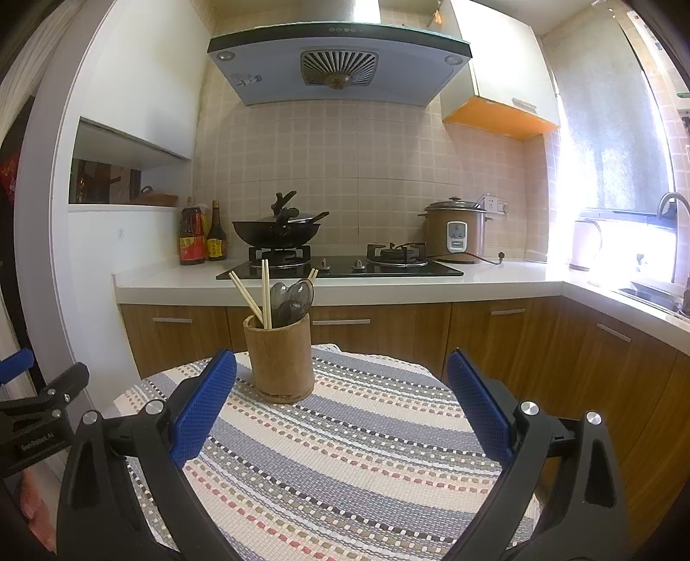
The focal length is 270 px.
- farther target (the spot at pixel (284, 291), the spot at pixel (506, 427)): The spot at pixel (284, 291)
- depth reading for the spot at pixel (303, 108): 106.9 centimetres
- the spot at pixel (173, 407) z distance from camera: 6.7 centimetres
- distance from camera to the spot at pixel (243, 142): 108.3 centimetres
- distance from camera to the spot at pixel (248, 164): 110.9 centimetres
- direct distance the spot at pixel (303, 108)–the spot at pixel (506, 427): 135.0 centimetres
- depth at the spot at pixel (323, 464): 25.3 centimetres
